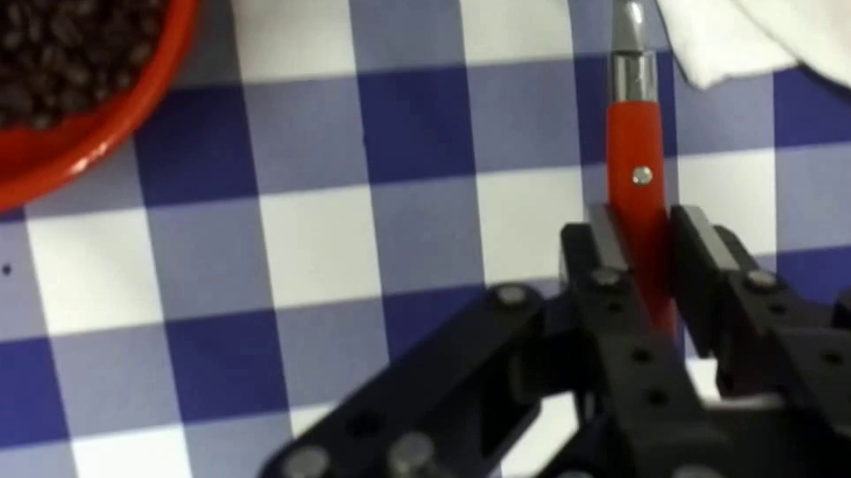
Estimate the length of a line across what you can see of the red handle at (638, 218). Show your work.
True span ~ 1.2 cm
Edges: (617, 220), (666, 217)
Apparent span = sqrt((666 - 617)**2 + (220 - 217)**2) = 49 px
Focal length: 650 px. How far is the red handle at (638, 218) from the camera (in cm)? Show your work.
Distance from the camera = focal length * true span / apparent span = 650 * 1.2 / 49 = 15.9 cm
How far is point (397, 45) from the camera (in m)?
0.234
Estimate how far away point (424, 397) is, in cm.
9.6
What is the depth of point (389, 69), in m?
0.235
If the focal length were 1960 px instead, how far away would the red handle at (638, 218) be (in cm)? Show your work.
Distance from the camera = focal length * true span / apparent span = 1960 * 1.2 / 49 = 48.0 cm
